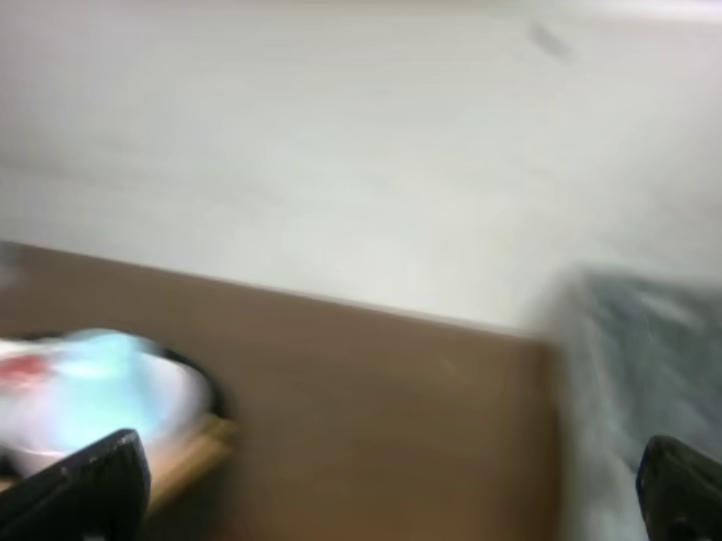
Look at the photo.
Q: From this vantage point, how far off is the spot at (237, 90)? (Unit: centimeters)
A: 64.0 cm
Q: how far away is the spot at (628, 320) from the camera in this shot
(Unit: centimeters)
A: 55.8 cm
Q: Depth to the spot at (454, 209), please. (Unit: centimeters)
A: 60.1 cm
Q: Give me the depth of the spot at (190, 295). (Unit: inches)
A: 26.5 in
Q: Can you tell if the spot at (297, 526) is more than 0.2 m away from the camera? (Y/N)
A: Y
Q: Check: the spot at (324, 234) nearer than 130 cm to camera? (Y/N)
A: Y
